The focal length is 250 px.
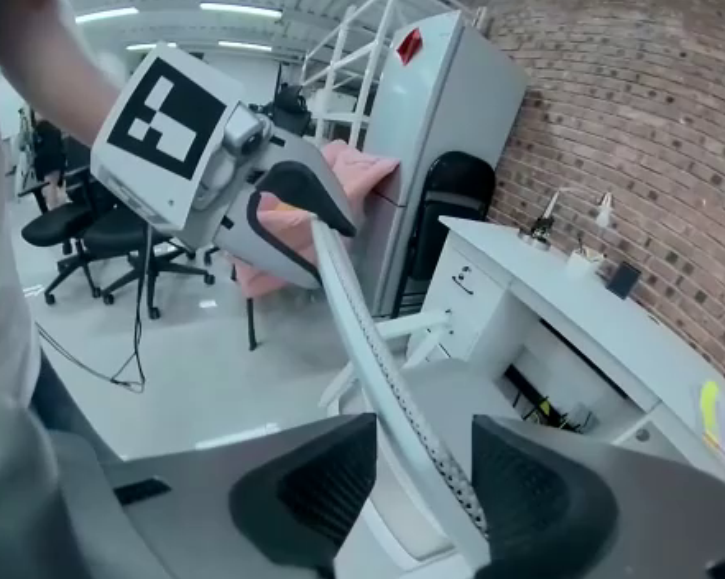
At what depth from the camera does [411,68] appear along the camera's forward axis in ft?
2.87

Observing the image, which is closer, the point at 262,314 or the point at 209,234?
the point at 209,234

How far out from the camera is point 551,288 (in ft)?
1.78

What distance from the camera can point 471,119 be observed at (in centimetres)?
90.9

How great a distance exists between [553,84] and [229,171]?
1.51 meters

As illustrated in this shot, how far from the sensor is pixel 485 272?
72.2 cm

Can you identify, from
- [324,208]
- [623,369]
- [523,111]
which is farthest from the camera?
[523,111]

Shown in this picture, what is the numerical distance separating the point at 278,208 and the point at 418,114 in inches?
32.81

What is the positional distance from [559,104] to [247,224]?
144.6 cm

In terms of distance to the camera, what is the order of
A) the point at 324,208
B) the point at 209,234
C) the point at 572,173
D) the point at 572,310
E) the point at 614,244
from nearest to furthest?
the point at 209,234
the point at 324,208
the point at 572,310
the point at 614,244
the point at 572,173

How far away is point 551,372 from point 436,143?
1.18 metres

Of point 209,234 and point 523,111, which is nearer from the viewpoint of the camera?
point 209,234

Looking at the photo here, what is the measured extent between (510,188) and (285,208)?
1197 millimetres

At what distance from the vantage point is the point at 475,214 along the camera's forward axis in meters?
1.20

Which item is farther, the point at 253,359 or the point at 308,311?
the point at 308,311

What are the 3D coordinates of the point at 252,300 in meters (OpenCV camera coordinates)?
(-0.508, 0.047, 1.148)

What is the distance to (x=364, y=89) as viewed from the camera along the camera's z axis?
119.9 centimetres

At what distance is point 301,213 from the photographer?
3.226ft

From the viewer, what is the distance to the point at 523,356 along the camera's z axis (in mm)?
1064

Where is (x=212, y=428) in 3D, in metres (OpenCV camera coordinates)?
(-0.586, 0.506, 0.839)

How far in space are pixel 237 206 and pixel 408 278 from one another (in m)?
1.11

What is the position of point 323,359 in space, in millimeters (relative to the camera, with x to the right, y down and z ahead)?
(-196, 332, 1193)

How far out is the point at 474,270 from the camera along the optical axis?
2.515 ft
